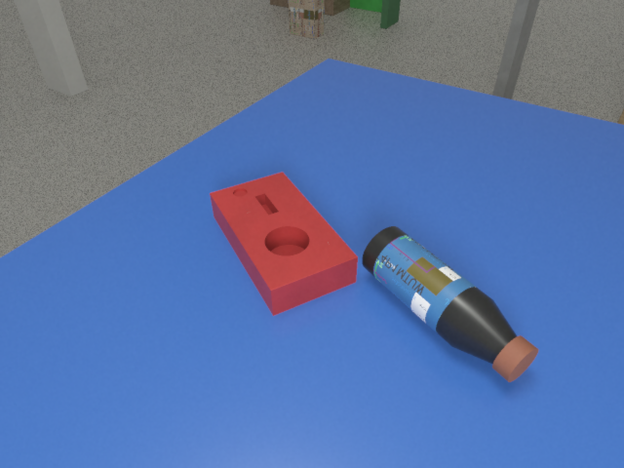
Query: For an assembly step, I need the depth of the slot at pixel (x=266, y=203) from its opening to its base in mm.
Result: 13
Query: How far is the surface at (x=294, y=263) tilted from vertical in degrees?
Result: 90
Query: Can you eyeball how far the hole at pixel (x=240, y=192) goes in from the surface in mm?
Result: 3
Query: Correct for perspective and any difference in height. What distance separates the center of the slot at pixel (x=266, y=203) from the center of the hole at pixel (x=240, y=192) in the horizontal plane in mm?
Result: 33
